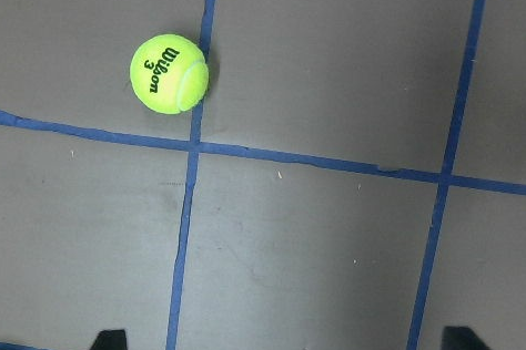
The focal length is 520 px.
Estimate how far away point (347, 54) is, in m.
0.47
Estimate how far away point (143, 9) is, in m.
0.48
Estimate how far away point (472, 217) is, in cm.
48.9
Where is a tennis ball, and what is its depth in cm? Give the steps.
Location: (167, 70)
Edges: (169, 34), (169, 113)
Size in pixels = 113 - 34 = 79 px
Real size: about 6.4 cm
Distance from the camera = focal length * real size / size in pixels = 520 * 6.4 / 79 = 42.1 cm
